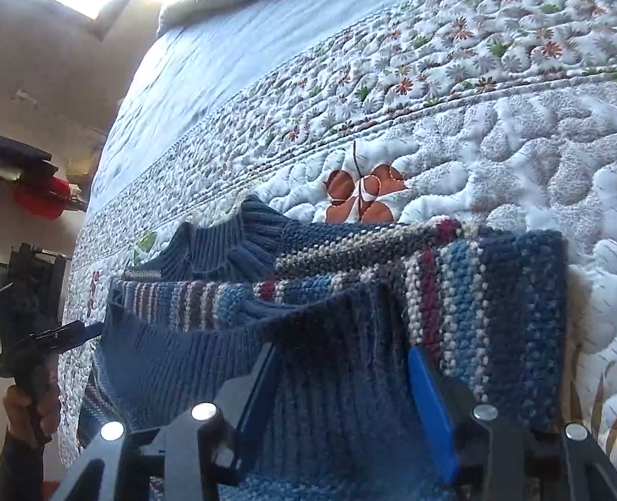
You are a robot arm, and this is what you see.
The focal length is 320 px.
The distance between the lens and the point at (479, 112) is 0.144 m.
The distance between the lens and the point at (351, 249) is 0.164 m.
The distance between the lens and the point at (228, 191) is 0.297 m.
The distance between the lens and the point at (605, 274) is 0.087 m.
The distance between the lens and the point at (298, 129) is 0.250 m.
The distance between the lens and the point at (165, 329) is 0.250 m.
